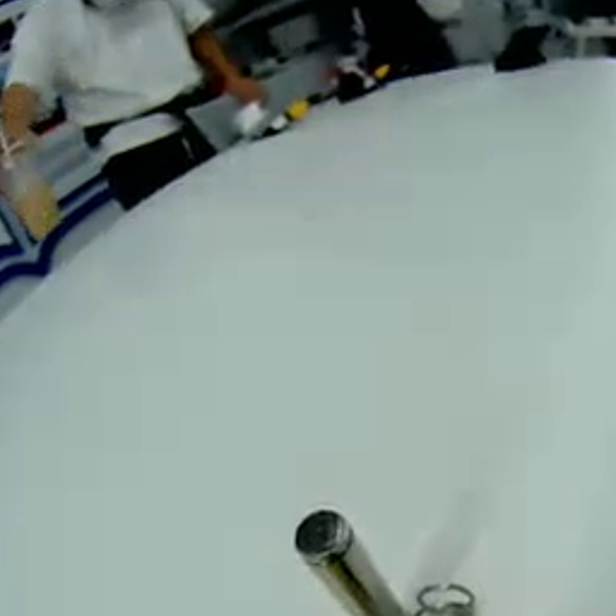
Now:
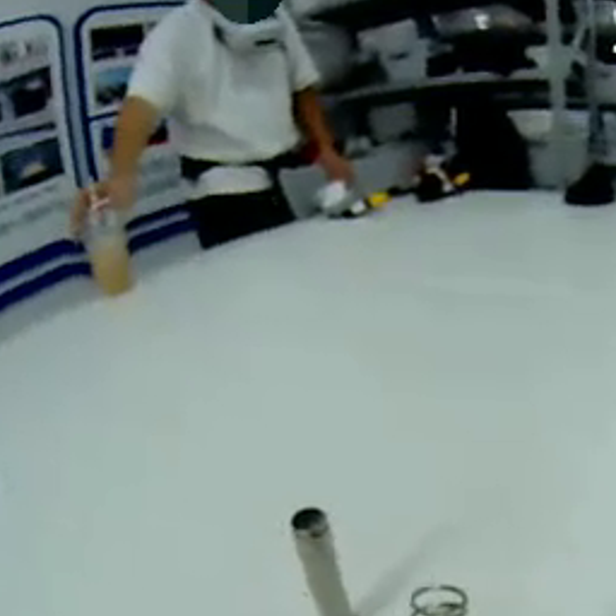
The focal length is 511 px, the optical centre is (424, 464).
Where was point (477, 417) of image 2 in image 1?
[481, 313]
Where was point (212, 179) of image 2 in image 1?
[113, 139]
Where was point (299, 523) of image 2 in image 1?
[310, 540]
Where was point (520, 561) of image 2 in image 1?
[592, 490]
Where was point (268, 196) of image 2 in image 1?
[177, 138]
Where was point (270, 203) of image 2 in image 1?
[182, 145]
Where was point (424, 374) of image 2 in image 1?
[402, 275]
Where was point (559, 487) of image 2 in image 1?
[607, 382]
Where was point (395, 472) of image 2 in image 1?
[403, 404]
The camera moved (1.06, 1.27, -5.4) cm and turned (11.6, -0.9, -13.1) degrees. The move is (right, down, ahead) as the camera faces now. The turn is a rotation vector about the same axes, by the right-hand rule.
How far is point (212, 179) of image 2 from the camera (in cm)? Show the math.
Same point in image 1: (113, 139)
Lens distortion: too large to triangulate
Estimated depth: about 107.6 cm
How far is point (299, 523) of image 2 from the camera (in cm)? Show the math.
Same point in image 1: (310, 540)
Lens distortion: small
With the camera's turn undone = (310, 540) rotated by (-11.6, 0.9, 13.1) degrees = (286, 620)
Shift in y = 620 - 523 = 97 px
Pixels from centre = 620 - 464 = 156 px
Depth = (focal length * move down - pixels from centre * move ahead) / shift = (511 * 1.27 - 156 * (-5.4)) / 97 = (648.97 - (-842.4)) / 97 = 1491.37 / 97 = 15.4 cm
